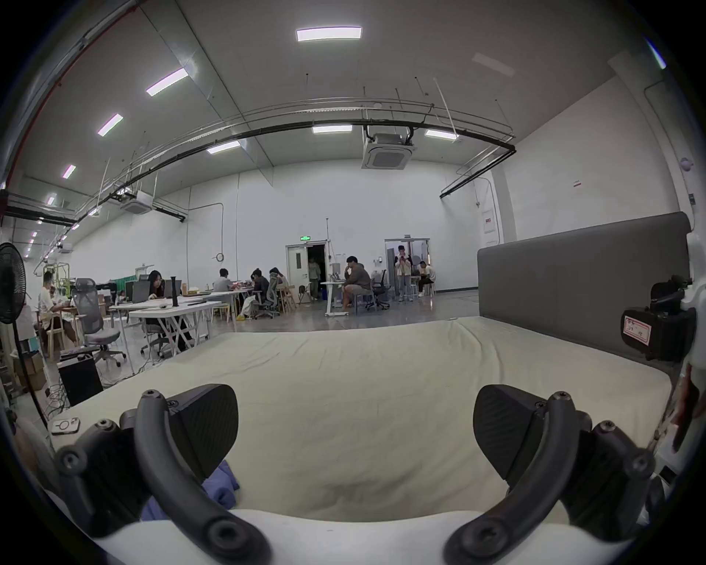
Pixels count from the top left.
* **the surface at 433,412 camera range:** 0.45 m
* **the surface at 264,313 camera range:** 4.69 m
* **the surface at 414,223 camera range:** 7.27 m
* **the surface at 386,248 camera range:** 7.24 m
